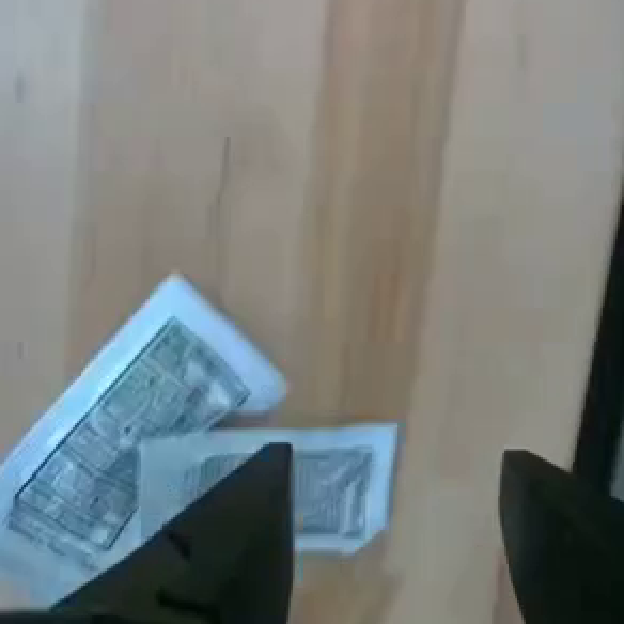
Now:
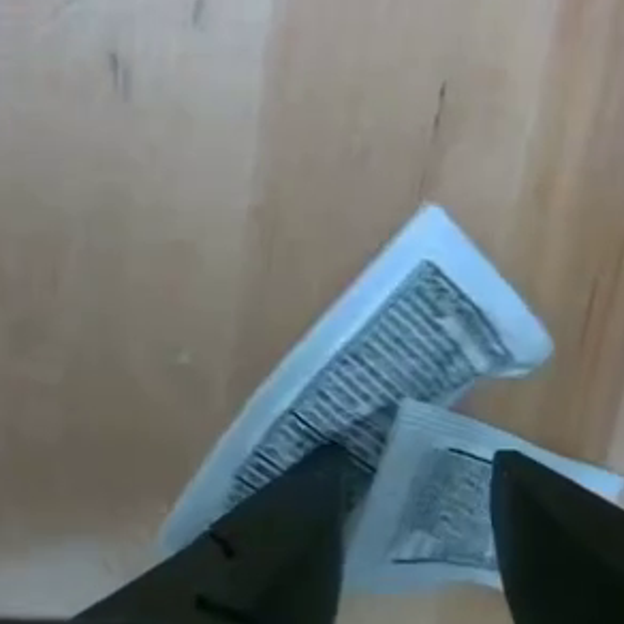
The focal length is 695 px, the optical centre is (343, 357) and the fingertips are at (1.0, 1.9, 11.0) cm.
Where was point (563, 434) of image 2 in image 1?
[362, 415]
